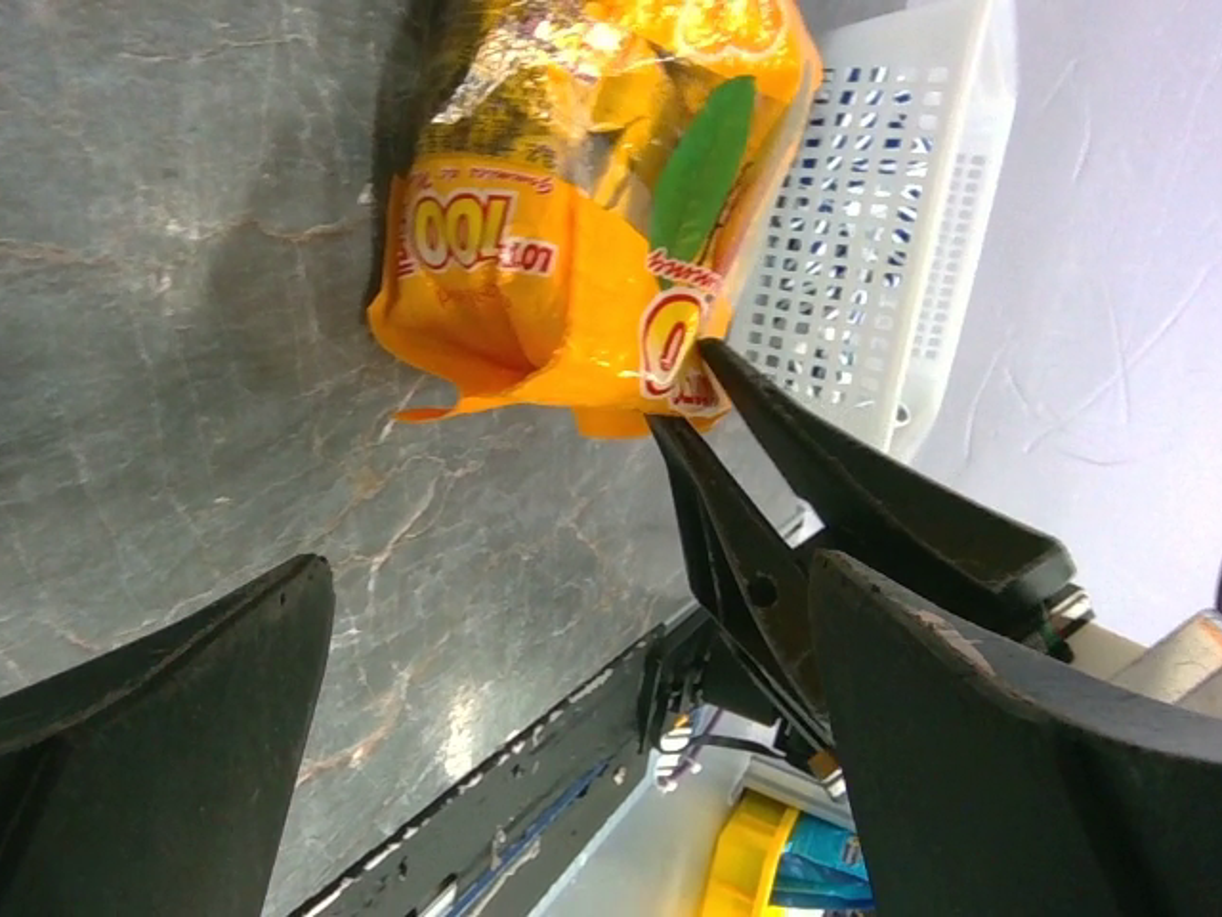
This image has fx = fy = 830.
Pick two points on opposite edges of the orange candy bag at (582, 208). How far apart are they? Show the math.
Physical span ≈ 10.4 cm
Edges: (392, 193), (757, 223)
Span in the image = √((757 − 392)² + (223 − 193)²) = 366 px
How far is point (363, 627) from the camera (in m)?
0.248
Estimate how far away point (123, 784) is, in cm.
8.0
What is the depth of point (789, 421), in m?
0.241
